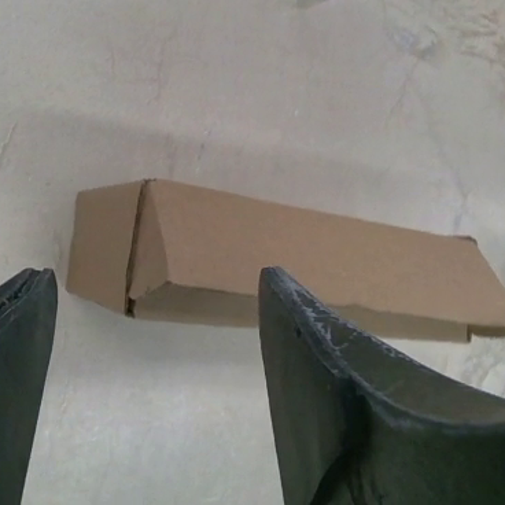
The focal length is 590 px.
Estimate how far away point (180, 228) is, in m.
0.214
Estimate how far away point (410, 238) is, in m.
0.271
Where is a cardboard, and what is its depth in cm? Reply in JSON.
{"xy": [174, 243], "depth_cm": 20.7}
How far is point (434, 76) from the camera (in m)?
0.411
